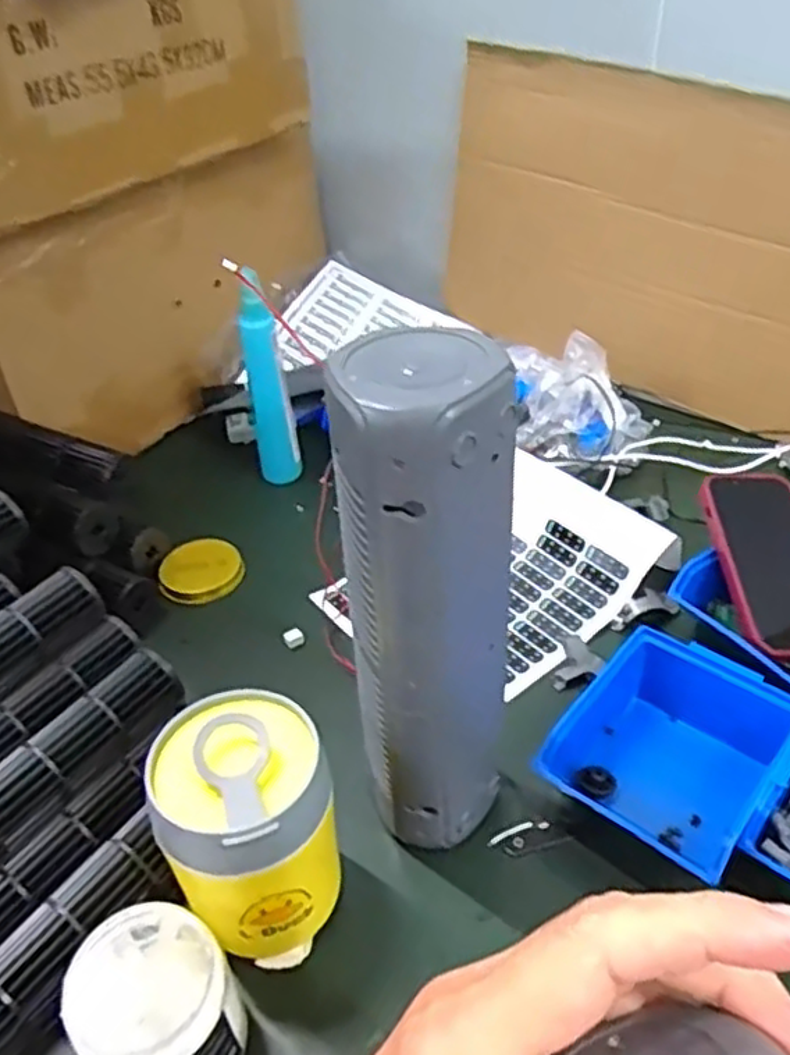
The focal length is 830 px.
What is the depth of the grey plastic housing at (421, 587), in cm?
43.7
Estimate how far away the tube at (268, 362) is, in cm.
78.7
